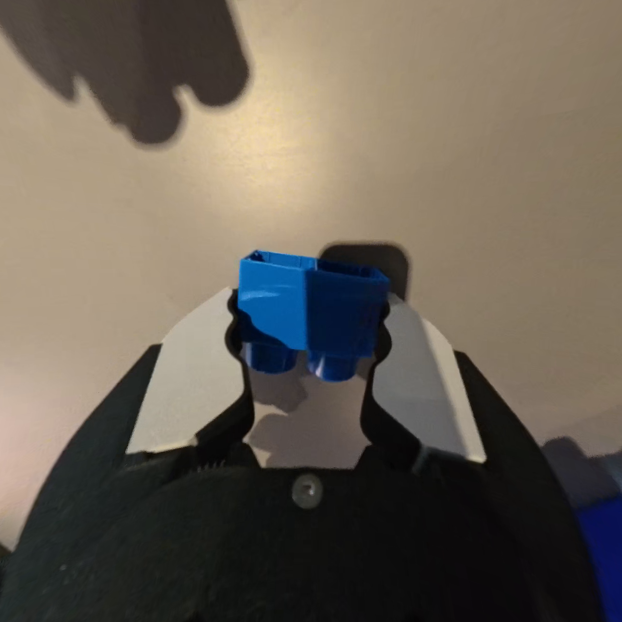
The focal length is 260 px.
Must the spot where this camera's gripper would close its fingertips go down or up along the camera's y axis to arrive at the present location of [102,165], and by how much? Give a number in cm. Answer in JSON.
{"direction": "up", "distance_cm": 5.8}

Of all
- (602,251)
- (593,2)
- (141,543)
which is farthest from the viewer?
(602,251)

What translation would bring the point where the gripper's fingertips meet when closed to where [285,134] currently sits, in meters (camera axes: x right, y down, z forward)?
(-0.011, -0.070, -0.025)

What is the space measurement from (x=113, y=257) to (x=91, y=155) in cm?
4.7

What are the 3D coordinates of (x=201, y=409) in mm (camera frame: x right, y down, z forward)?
(-28, 26, 68)

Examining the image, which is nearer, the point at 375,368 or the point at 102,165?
the point at 375,368

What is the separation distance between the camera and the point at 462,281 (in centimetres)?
14.2

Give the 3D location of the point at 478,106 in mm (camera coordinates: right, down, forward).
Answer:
(74, -90, 115)

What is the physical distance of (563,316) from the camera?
14.9cm

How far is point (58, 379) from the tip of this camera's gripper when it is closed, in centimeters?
16.5

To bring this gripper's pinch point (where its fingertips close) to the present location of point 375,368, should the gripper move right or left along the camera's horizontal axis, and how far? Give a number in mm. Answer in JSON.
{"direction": "right", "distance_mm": 21}

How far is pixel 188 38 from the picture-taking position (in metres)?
0.106

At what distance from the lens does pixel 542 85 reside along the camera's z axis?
112 millimetres

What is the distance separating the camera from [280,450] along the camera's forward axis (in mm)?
182

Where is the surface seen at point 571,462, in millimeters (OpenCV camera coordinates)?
(186, 108, 186)

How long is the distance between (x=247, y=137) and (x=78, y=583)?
0.471ft

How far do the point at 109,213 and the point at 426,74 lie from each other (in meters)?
0.159

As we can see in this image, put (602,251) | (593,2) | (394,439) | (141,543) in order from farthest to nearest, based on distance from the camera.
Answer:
(602,251)
(593,2)
(394,439)
(141,543)

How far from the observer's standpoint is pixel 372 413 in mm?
72

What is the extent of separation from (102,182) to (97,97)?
0.112 feet

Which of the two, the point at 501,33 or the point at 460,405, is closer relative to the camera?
the point at 460,405

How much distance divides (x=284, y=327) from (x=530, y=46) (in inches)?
6.09

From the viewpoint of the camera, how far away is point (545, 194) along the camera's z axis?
0.127 meters

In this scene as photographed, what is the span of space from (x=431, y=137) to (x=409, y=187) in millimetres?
22

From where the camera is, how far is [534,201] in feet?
0.421

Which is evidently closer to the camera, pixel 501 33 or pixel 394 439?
pixel 394 439

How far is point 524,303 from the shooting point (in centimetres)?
14.6
